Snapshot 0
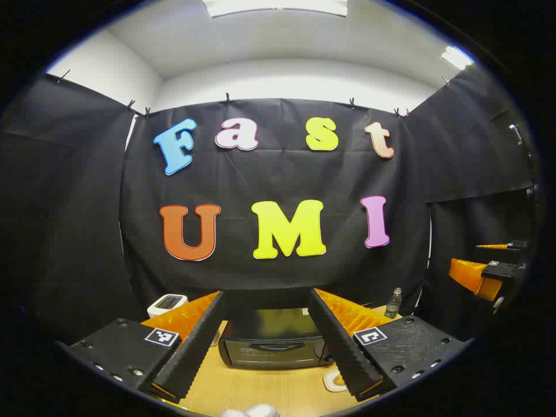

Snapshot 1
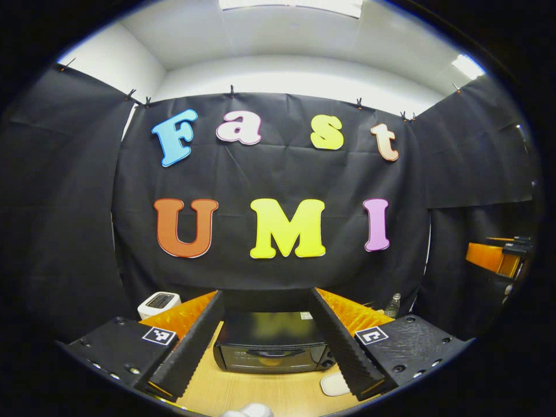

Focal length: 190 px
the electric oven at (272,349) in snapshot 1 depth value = 31.3 cm
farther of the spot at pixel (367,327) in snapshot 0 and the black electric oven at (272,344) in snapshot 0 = the black electric oven at (272,344) in snapshot 0
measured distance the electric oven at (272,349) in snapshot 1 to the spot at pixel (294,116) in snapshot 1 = 107.1 cm
